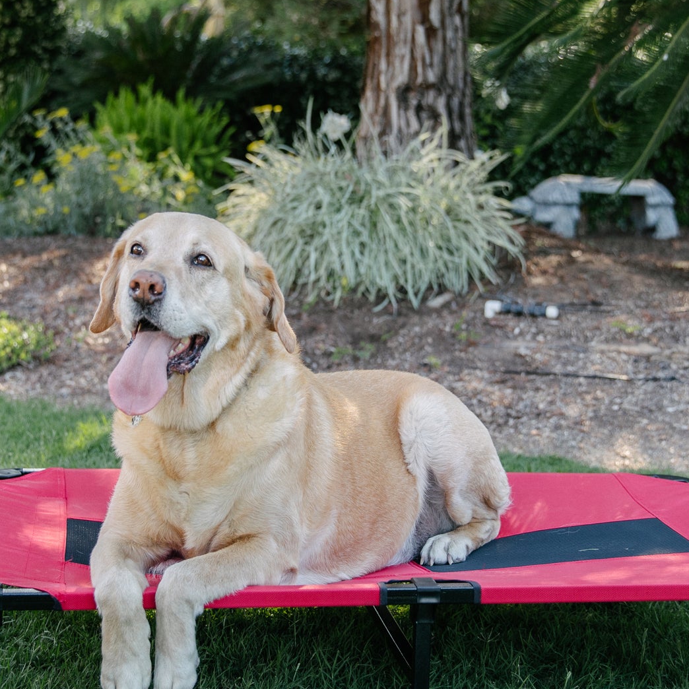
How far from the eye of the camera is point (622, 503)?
12.8 ft

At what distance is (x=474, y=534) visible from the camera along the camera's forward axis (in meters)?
3.52

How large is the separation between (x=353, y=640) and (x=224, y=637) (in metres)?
0.42

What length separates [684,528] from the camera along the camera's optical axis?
363 centimetres

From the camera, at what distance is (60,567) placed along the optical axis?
3037 millimetres

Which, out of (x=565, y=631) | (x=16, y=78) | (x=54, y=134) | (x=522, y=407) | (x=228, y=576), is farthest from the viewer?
(x=54, y=134)

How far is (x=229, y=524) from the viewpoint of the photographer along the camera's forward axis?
2.99 meters

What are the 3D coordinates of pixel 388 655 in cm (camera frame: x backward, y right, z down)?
(-344, 13, 98)

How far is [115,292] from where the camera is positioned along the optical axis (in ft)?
10.1

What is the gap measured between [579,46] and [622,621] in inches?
168

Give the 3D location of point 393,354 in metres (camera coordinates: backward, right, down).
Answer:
(-6.56, 0.29, 0.06)

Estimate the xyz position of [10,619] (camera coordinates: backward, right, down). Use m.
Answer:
(-3.45, -1.09, 0.89)

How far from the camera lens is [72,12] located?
43.2ft

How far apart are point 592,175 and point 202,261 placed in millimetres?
10462

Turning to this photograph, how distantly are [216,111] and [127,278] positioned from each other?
8.55 meters

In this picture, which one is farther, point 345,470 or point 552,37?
point 552,37

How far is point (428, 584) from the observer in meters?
2.89

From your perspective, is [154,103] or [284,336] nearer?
[284,336]

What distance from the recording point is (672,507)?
12.6ft

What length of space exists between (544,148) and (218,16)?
10151 millimetres

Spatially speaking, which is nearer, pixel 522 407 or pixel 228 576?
pixel 228 576

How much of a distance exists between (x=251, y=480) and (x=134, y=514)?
352 mm

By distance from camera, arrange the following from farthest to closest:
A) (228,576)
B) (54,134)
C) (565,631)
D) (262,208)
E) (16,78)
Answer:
(54,134)
(16,78)
(262,208)
(565,631)
(228,576)
